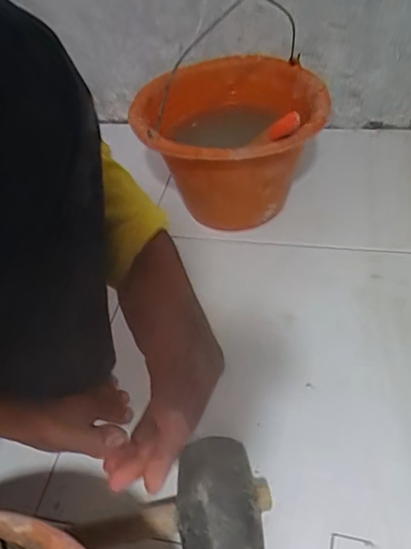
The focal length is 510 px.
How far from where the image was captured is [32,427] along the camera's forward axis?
52.0 centimetres

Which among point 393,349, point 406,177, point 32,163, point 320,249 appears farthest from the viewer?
point 406,177

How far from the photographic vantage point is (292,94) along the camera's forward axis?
728 millimetres

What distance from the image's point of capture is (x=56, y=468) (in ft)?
1.742

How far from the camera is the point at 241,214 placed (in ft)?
2.420

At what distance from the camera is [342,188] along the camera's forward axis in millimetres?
1084

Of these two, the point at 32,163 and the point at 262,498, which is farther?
the point at 262,498

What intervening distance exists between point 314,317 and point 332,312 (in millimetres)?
27

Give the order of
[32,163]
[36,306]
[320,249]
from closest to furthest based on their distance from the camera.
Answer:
[32,163] → [36,306] → [320,249]

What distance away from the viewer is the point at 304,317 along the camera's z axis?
0.631 meters

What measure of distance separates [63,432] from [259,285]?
30.4 centimetres

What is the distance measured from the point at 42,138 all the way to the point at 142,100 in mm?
389

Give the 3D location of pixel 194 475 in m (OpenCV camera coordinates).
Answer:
(-0.009, 0.175, 0.436)

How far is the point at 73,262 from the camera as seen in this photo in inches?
16.14

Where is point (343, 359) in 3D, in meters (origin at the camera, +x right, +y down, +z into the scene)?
(0.163, 0.101, 0.595)

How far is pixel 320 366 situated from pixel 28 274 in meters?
0.336

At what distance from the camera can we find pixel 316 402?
1.843 ft

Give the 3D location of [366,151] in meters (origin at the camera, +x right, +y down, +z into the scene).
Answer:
(0.308, -0.235, 0.974)

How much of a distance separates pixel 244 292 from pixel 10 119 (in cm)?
38.9

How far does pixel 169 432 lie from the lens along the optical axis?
0.330 meters

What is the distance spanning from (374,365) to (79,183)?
415 mm

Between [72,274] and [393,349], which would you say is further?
[393,349]
